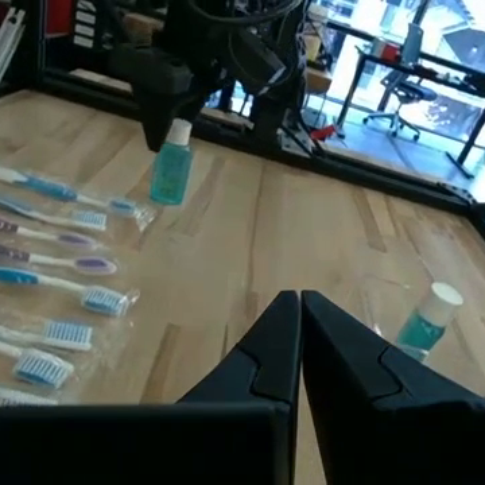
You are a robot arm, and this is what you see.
Prompt: For the white cap at 439,305, what's the left/right correction for the gripper? Measure in inches.
Response: 3.9 right

Prompt: Advance the TCP 8.7 inches along its approach direction: would it remain short of the small blue bottle at 174,159? Reply YES or NO.
Response: YES

Prompt: how far do the fingers have to go forward to get to the white cap at 439,305
Measure in inches. Leave out the unit.
Response: 5.9

